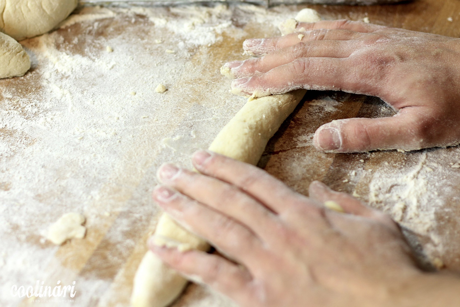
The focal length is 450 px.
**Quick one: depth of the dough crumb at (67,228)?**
The dough crumb at (67,228) sits about 28.1 cm away.

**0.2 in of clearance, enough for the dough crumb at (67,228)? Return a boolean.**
False

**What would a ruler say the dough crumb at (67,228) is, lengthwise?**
It measures roughly 2.6 cm.

